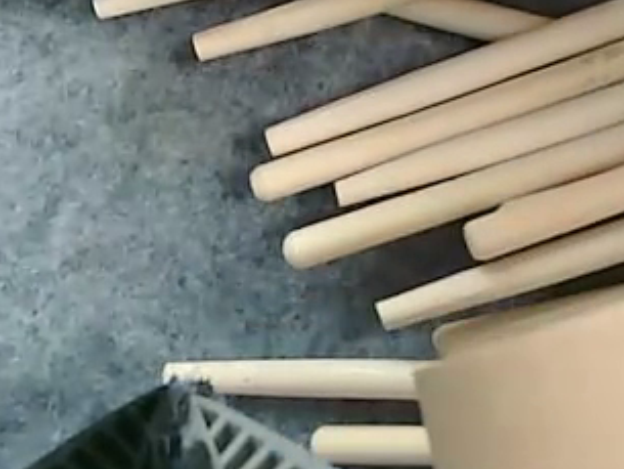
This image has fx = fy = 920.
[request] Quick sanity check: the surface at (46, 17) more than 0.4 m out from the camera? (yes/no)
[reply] no
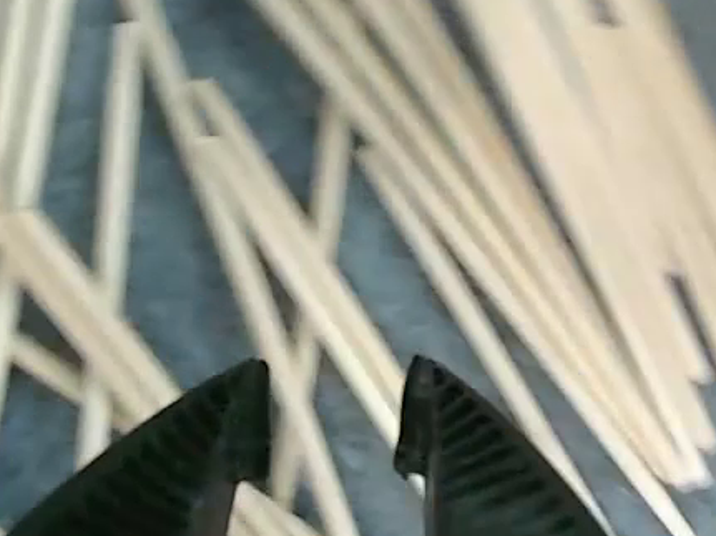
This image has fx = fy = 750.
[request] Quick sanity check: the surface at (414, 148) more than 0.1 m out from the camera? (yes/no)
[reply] yes
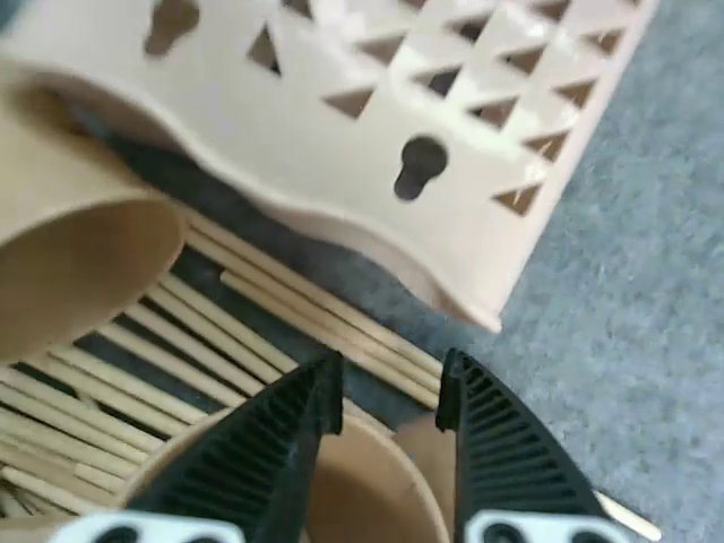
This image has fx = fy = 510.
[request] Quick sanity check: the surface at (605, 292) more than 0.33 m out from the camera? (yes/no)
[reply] no
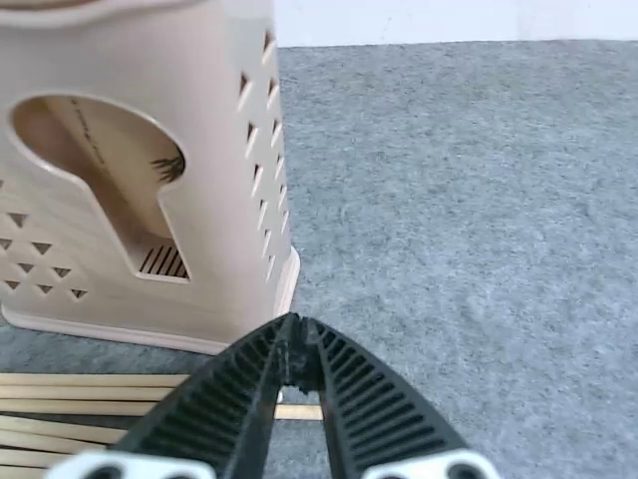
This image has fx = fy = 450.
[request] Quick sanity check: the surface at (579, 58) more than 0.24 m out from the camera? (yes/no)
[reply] yes
